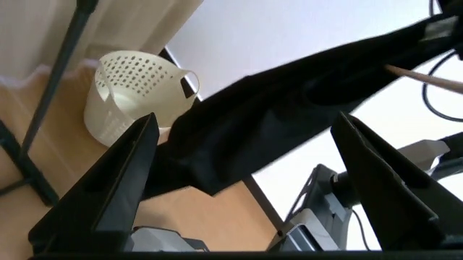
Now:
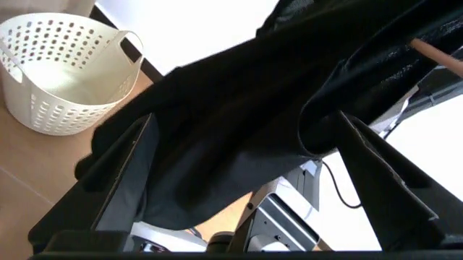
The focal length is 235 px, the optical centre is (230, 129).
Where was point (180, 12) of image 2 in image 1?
[234, 61]
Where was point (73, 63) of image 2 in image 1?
[138, 91]
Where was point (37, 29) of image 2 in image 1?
[122, 62]
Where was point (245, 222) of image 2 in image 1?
[275, 245]
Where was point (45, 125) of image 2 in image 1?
[108, 137]
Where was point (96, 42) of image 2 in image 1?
[161, 76]
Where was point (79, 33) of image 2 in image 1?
[150, 68]
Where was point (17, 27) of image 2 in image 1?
[111, 59]
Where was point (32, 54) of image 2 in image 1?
[111, 80]
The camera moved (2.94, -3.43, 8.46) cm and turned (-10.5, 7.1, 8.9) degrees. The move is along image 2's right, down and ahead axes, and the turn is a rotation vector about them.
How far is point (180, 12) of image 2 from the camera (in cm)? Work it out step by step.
Same point in image 1: (234, 61)
Lens distortion: small
Corrected for the turn = (234, 61) rotated by (10.5, -7.1, -8.9) degrees = (189, 13)
Parallax in x = 189 - 180 = 9 px, too small to triangulate
Estimated depth: about 116.5 cm
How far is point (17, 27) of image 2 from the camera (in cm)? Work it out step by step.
Same point in image 1: (111, 59)
Lens distortion: small
Corrected for the turn = (111, 59) rotated by (10.5, -7.1, -8.9) degrees = (46, 26)
Parallax in x = 46 - 17 = 29 px
Pixels from centre = 46 - 230 = -184 px
Depth = (focal length * move right - pixels from centre * move ahead) / parallax = (235 * 2.94 - (-184) * 8.46) / 29 = (690.9 - (-1556.64)) / 29 = 2247.54 / 29 = 77.5 cm
